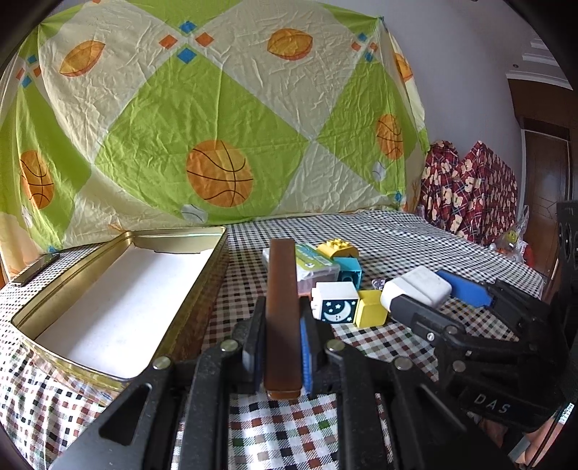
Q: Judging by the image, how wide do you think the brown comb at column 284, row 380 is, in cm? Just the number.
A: 1.6
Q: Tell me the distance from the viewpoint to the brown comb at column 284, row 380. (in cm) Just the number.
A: 8.0
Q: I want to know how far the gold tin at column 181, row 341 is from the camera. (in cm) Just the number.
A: 13.0
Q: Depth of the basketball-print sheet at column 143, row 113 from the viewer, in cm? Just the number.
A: 34.1
